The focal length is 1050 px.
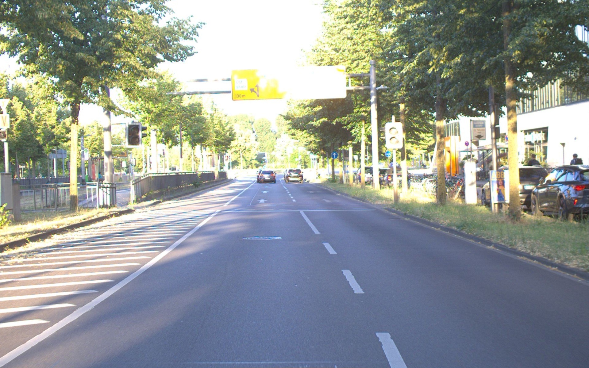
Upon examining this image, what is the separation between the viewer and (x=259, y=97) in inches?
2310

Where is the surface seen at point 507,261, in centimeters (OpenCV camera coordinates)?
(333, 126, 1633)

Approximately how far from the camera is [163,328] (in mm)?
9717

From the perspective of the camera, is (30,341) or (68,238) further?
(68,238)

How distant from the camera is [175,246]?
20.0 metres

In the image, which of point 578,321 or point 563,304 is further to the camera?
point 563,304

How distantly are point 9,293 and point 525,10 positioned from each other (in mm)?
14353

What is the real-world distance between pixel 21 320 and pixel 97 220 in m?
18.2

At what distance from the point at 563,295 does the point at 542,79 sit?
15030 millimetres

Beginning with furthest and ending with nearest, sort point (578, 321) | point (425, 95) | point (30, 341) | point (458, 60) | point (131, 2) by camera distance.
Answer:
point (425, 95) > point (131, 2) > point (458, 60) > point (578, 321) > point (30, 341)

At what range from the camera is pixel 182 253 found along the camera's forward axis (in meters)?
18.4

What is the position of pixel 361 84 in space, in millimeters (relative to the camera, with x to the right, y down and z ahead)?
(4174, -5803, 63903)

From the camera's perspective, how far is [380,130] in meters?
64.4

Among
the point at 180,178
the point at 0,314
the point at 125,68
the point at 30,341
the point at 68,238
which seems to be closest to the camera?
the point at 30,341

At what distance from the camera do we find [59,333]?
9.57m

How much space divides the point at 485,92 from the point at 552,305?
20.3m

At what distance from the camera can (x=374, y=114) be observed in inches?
2527

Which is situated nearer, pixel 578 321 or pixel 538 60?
pixel 578 321

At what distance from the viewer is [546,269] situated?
15.1 metres

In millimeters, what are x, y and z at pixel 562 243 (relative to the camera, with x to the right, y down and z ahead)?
(4452, 1033, 17342)

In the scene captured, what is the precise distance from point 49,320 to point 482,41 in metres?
17.4

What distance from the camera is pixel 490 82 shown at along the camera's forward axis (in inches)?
1208

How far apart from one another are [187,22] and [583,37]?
15.3 m
